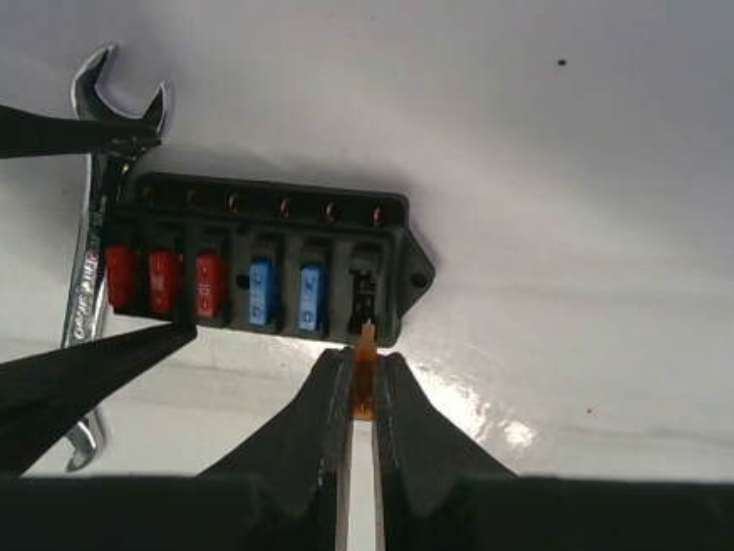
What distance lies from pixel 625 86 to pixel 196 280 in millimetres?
143

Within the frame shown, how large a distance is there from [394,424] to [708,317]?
15.4 centimetres

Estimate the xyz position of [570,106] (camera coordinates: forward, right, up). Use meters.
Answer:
(0.197, 0.061, 0.051)

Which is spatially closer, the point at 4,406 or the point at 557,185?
the point at 4,406

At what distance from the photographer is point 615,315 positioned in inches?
8.44

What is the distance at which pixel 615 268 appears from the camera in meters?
0.210

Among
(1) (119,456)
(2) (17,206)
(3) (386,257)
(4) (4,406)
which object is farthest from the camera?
(1) (119,456)

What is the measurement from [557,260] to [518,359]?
38 mm

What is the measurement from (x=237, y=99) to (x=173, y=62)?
2.4 centimetres

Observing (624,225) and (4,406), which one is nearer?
(4,406)

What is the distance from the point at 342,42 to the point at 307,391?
130 mm

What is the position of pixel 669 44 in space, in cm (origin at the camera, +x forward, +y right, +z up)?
(18.6, 8.6, 6.6)

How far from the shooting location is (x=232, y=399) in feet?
0.839

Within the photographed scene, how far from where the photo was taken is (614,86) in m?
0.193

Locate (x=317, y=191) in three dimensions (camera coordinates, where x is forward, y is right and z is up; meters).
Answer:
(0.211, -0.016, 0.027)

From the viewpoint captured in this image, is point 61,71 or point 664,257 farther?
point 61,71

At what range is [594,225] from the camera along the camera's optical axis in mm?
207

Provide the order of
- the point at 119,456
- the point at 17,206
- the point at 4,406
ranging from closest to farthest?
the point at 4,406 → the point at 17,206 → the point at 119,456

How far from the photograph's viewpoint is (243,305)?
8.32 inches

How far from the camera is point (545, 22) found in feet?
0.627

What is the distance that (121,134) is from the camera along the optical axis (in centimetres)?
20.0

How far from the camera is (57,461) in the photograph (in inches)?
11.09

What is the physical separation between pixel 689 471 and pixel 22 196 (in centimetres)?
26.1
